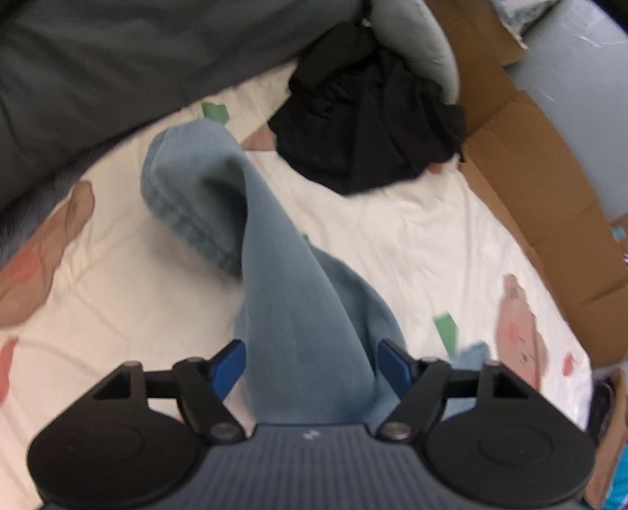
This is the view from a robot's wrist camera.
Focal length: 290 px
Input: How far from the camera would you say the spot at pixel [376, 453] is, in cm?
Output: 4.7 cm
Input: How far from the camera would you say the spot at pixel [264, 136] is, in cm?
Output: 28.7 cm
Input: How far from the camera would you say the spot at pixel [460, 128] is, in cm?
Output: 32.6 cm
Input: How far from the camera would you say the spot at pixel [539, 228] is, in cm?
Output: 48.7 cm
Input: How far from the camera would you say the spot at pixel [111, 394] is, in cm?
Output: 6.5 cm
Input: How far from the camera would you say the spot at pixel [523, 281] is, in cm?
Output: 41.6 cm
